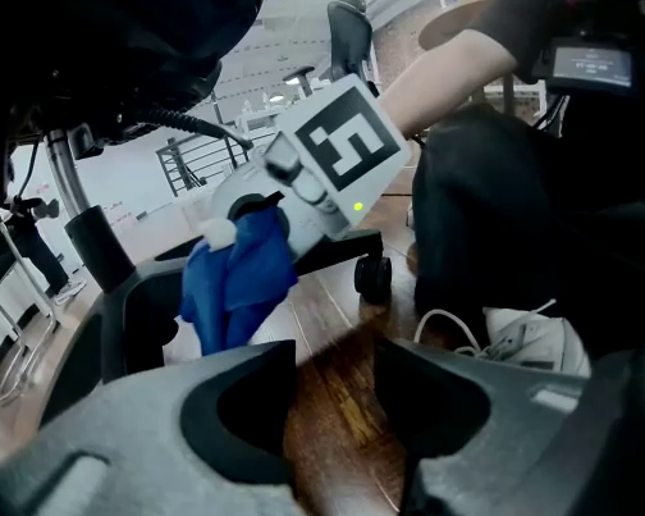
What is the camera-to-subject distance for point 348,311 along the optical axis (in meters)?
0.27

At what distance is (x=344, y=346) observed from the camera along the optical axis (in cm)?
22.9

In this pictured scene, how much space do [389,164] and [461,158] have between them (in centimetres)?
14.7

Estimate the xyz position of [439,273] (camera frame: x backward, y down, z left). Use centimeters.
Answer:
(-21.4, 2.0, -14.4)

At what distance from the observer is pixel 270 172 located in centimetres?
14.1

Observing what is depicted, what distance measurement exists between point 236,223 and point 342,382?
0.19 m

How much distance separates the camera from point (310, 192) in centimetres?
14.2

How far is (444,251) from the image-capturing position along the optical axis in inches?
8.11

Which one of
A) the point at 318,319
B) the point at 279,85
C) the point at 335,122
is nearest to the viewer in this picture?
the point at 335,122

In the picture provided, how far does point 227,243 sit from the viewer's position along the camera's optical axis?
0.458 ft

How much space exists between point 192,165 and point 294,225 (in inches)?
132.11

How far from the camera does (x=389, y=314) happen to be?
25.0cm

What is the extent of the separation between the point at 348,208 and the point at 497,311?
17.3 centimetres

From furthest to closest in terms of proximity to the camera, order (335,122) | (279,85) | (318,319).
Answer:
(279,85) > (318,319) > (335,122)

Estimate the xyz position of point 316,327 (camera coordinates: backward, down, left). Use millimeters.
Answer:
(-264, 97, 9)

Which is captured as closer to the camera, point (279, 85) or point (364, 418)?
point (364, 418)

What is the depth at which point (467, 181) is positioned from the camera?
0.17 meters

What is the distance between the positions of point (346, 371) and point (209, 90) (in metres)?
0.44

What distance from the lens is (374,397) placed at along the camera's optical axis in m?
0.17

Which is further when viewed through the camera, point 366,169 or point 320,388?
point 320,388

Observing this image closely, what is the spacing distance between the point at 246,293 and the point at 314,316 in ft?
0.54

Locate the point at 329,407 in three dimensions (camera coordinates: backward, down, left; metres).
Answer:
(-0.173, 0.155, -0.005)

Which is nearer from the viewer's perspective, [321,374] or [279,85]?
[321,374]
